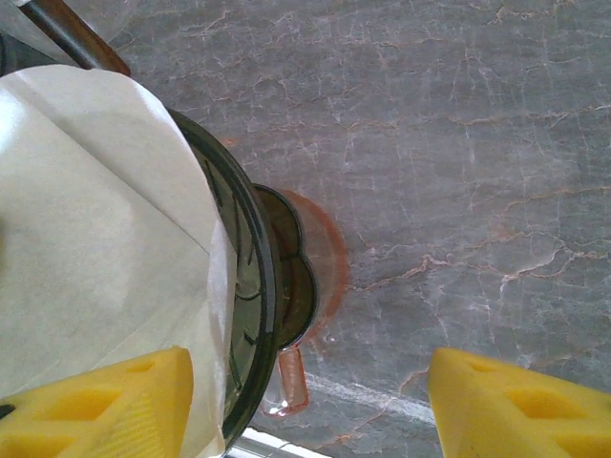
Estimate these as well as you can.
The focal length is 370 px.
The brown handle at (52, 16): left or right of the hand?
left
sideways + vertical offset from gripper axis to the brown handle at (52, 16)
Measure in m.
left 0.145 m / up 0.087 m
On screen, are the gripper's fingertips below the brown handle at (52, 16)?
yes
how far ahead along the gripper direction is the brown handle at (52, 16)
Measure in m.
0.170 m
